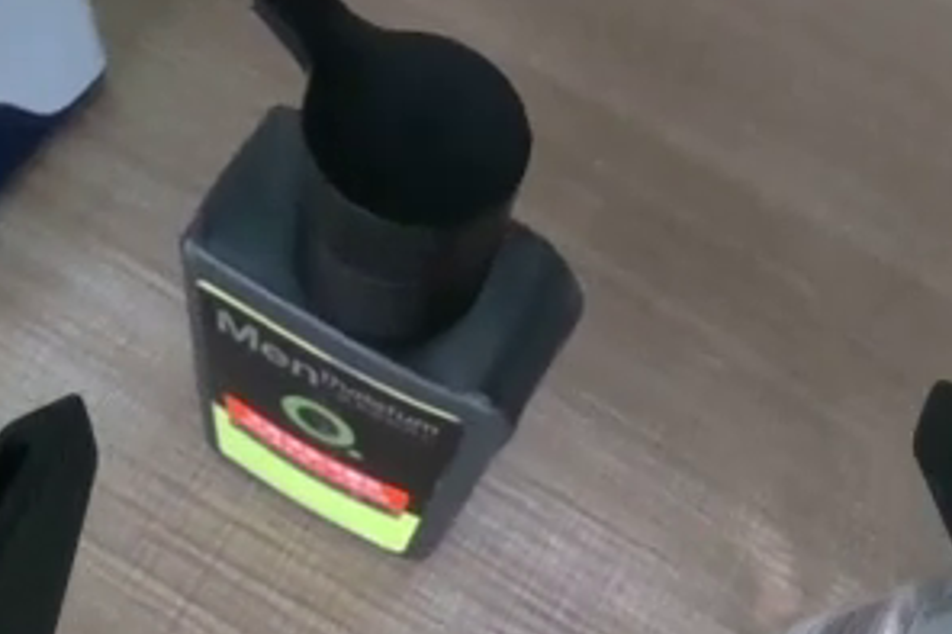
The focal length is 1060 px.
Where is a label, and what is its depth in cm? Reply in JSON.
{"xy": [326, 432], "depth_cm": 20.0}
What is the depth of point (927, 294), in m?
0.308
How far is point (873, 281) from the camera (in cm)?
30.7
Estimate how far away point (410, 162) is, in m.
0.139
